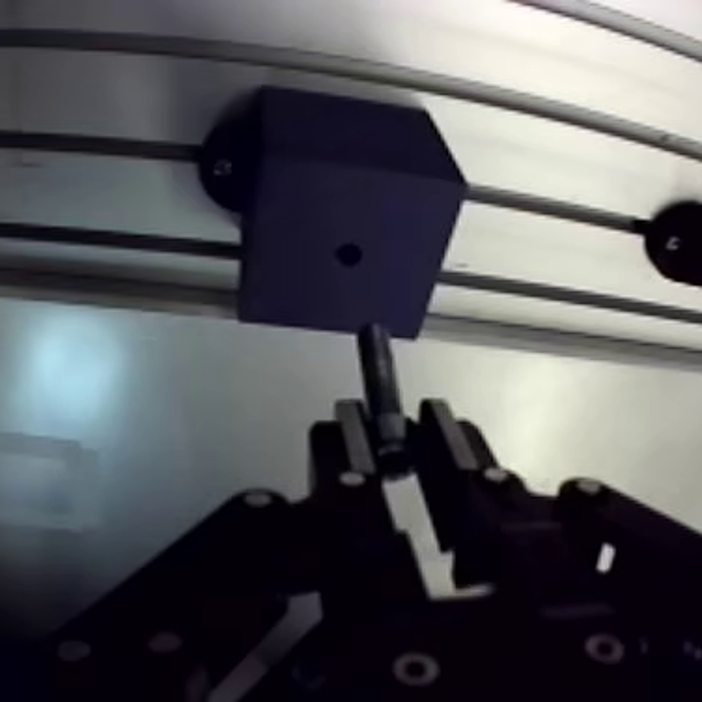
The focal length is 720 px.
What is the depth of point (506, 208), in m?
0.329
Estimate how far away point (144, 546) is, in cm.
49.1
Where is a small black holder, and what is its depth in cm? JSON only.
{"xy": [327, 167], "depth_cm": 24.2}
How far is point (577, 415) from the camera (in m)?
0.409
